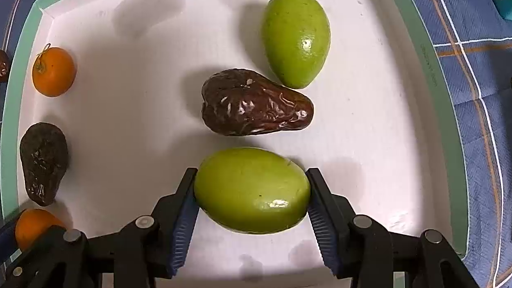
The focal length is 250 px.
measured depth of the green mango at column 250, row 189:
9.2 centimetres
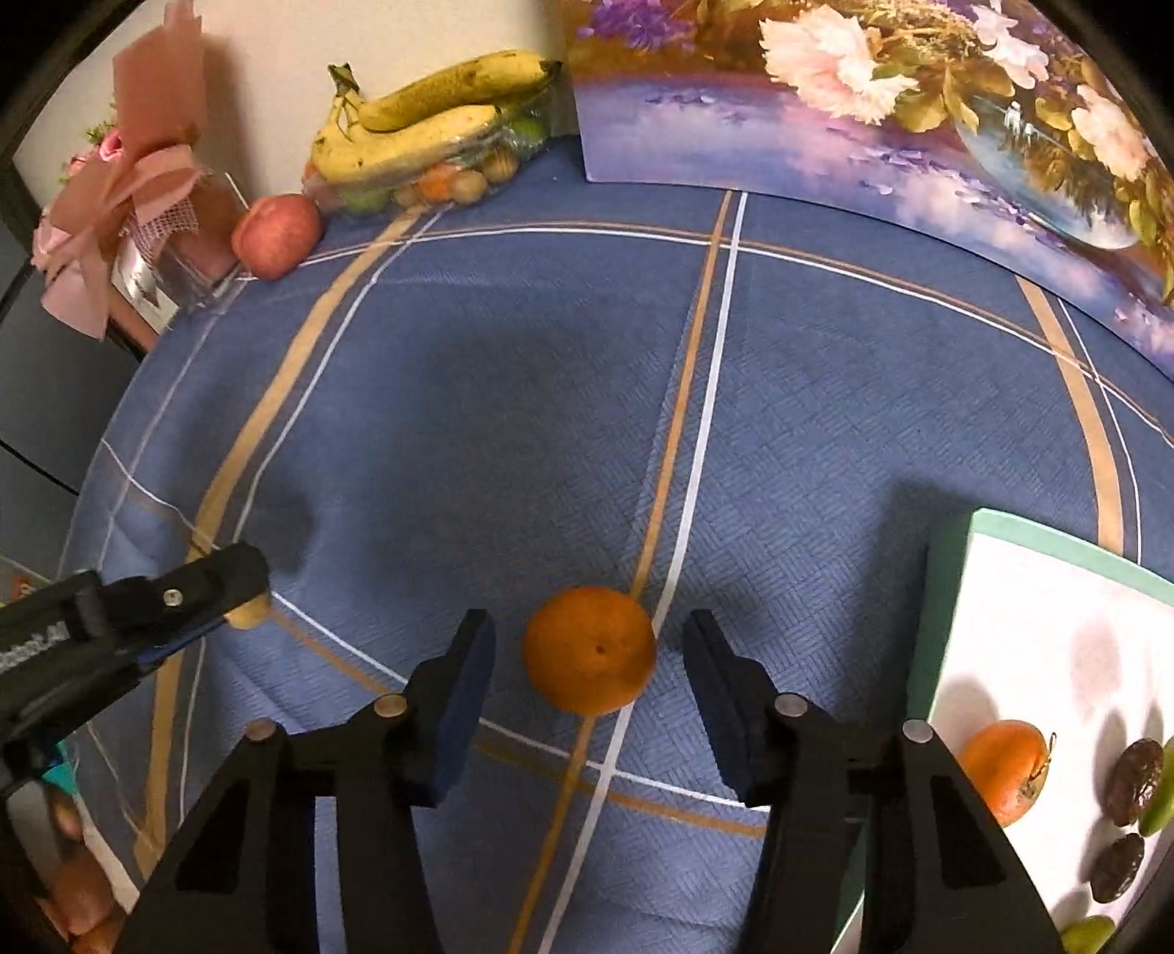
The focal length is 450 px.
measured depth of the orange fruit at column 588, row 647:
10.6 centimetres
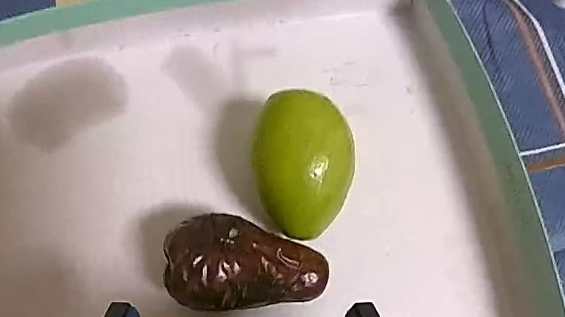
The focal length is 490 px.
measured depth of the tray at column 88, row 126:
20.6 centimetres
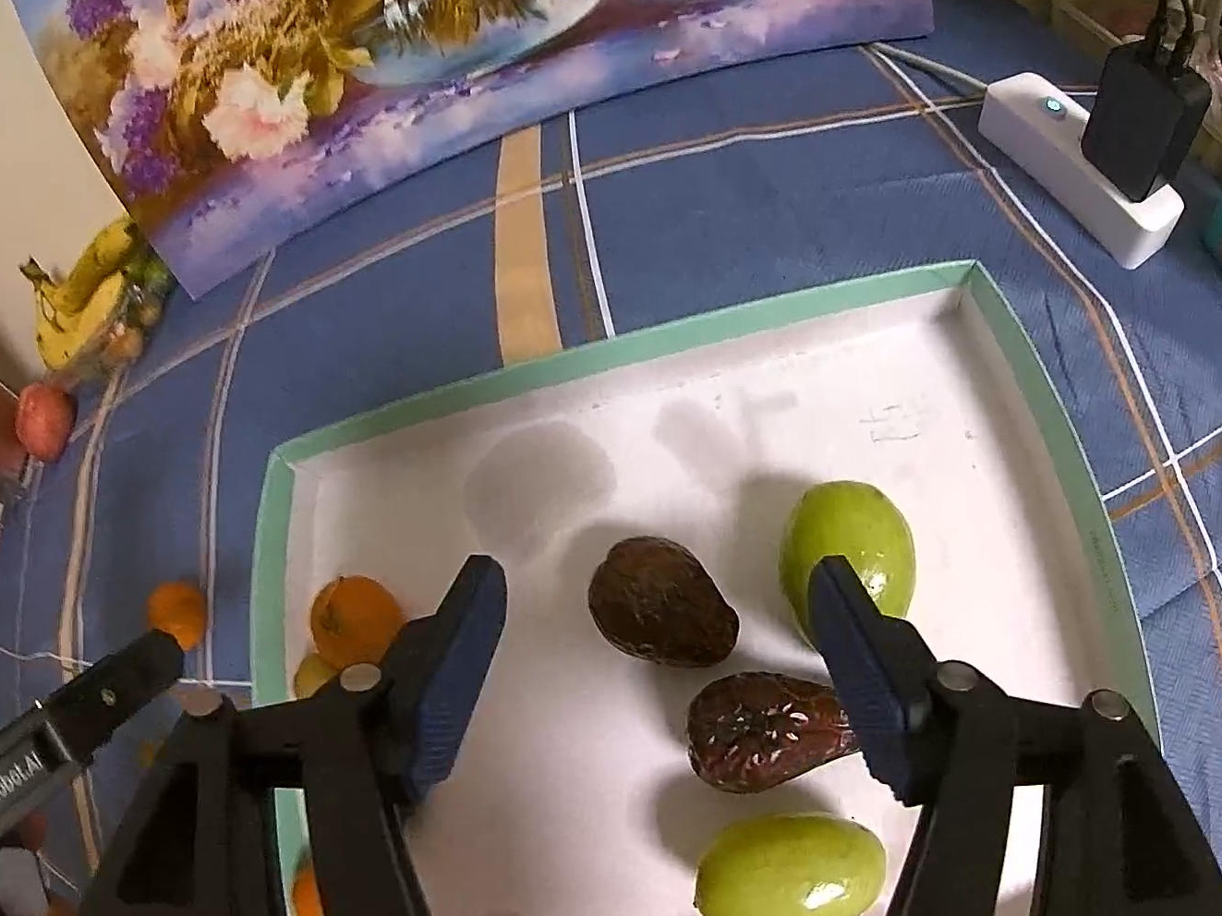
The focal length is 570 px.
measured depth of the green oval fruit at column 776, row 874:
10.2 centimetres
